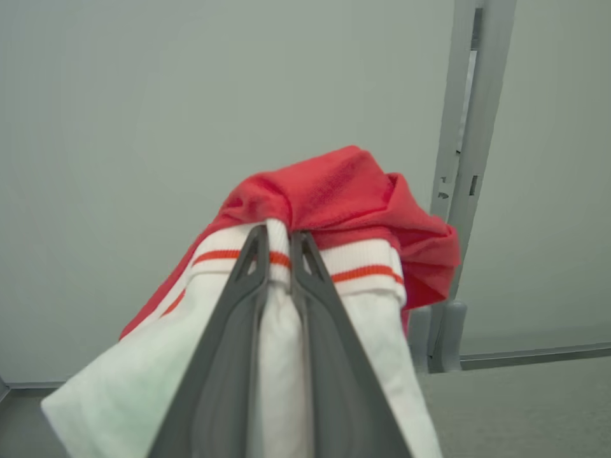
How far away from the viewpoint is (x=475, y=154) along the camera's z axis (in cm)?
50.9

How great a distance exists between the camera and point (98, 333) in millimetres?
595

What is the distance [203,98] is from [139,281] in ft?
1.158

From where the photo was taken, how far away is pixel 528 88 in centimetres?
47.1

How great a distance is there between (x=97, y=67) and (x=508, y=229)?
70.6 centimetres

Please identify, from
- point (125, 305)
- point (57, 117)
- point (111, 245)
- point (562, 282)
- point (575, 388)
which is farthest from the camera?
point (562, 282)

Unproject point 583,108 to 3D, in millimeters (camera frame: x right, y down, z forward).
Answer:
(417, -182, 489)

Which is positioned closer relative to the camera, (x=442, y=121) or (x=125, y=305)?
(x=442, y=121)

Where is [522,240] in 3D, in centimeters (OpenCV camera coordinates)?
(38.1, 1.9, 58.3)

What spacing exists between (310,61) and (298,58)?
1.7 centimetres

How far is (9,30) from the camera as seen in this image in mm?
361

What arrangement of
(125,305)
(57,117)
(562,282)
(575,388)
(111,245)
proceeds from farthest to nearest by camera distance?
(562,282)
(125,305)
(111,245)
(57,117)
(575,388)

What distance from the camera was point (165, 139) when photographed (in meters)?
0.449

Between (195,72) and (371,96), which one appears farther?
(371,96)

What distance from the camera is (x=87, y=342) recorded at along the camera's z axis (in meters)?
0.603

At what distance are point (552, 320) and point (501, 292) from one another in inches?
5.89

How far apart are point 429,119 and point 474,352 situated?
20.18 inches

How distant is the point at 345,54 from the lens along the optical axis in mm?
429

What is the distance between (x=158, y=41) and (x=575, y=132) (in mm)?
636

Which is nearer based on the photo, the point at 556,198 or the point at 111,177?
the point at 111,177

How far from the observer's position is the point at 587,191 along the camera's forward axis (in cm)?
55.1

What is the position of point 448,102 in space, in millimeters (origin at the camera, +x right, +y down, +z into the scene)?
(209, -187, 471)

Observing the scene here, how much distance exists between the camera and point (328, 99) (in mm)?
451
